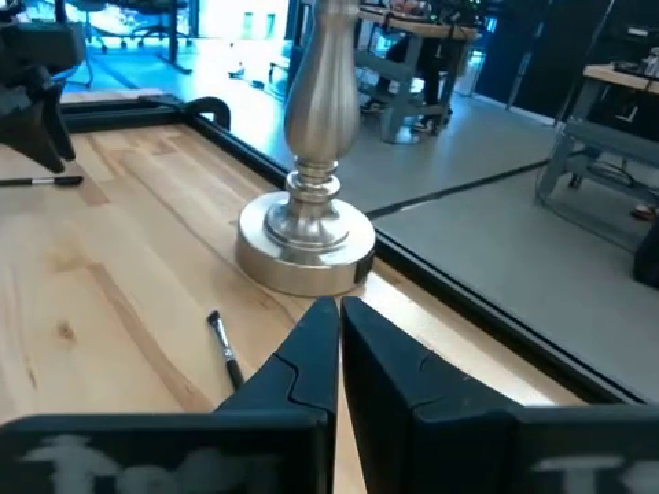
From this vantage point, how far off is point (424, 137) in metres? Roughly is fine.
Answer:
About 3.6 meters
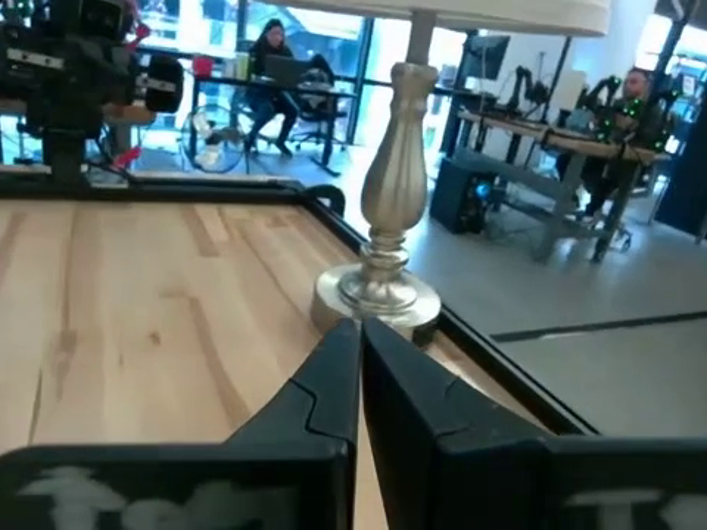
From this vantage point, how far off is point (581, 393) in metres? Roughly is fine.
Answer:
About 2.0 meters
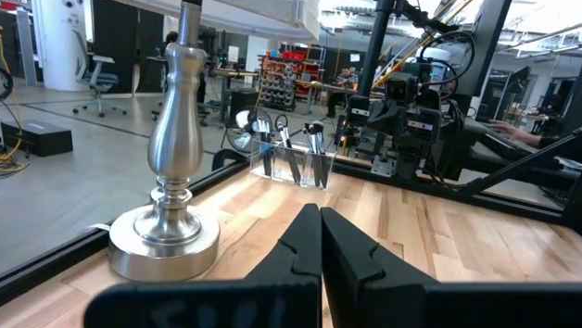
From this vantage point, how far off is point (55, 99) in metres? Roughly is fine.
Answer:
About 3.2 meters
